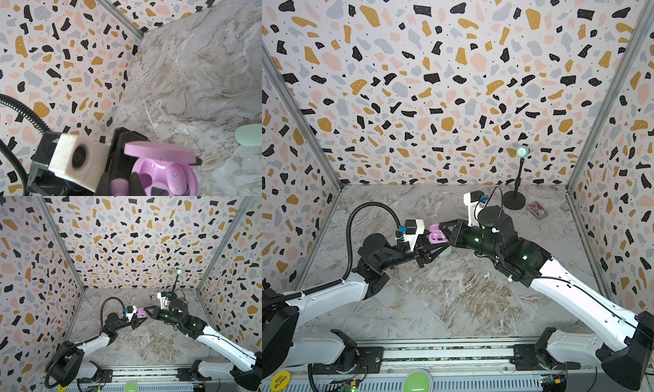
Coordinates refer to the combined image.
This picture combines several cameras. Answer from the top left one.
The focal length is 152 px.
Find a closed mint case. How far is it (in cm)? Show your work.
Location: (253, 135)
Edges: (254, 124), (254, 147)
Size in pixels = 147 - 124 = 23 px
Physical size ~ 4.3 cm
Depth = focal length * physical size / size in pixels = 152 * 4.3 / 23 = 28.4 cm
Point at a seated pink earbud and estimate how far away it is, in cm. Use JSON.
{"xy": [176, 180], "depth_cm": 12.2}
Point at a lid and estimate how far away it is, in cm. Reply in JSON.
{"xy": [158, 148], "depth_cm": 11.4}
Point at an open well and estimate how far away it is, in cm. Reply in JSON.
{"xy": [145, 177], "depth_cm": 14.5}
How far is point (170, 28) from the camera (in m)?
0.670
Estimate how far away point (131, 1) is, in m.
0.687
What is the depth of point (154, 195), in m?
0.131
